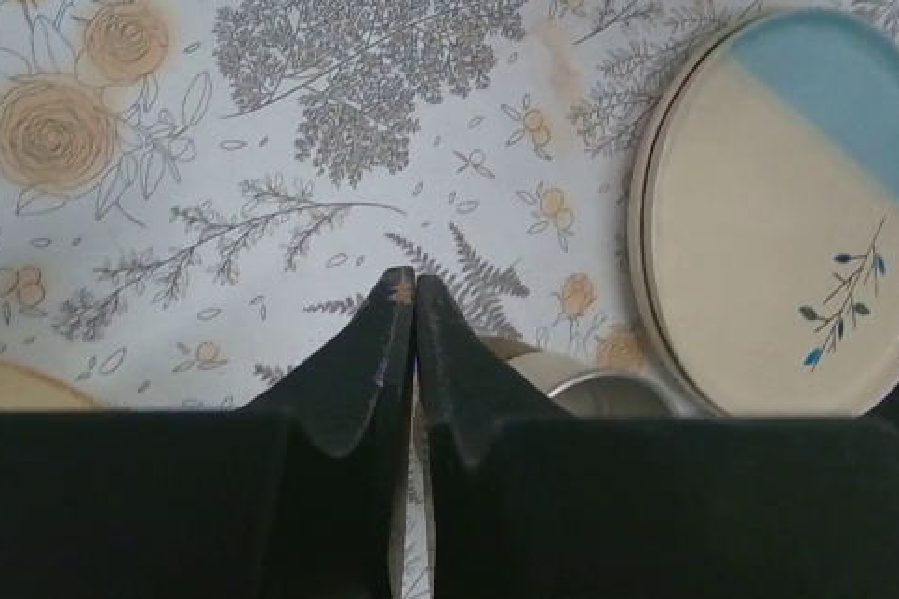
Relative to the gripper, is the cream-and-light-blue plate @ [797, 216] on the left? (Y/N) N
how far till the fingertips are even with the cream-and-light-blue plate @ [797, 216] ~142 millimeters
